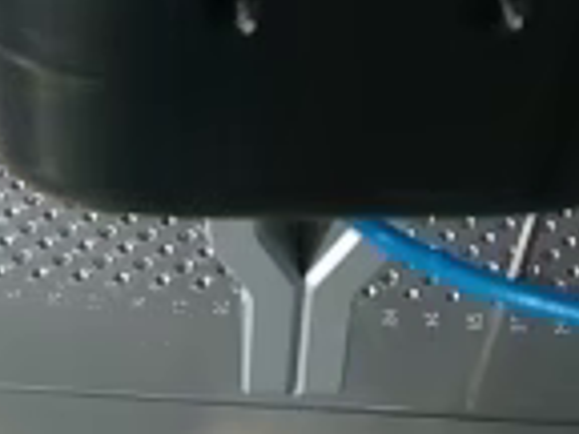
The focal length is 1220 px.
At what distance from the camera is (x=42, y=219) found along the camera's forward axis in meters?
0.610

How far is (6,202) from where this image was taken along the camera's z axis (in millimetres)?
617

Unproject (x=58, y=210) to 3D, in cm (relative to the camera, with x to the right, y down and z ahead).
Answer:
(-11.7, -0.3, 61.5)

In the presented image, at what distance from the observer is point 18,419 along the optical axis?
20.59 inches

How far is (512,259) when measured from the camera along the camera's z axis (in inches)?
24.10

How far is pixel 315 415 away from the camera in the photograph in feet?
1.760

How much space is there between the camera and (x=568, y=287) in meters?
0.603

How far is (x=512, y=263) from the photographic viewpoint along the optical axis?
1.994 ft

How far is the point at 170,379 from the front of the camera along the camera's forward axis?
545 millimetres

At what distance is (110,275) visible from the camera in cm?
58.7
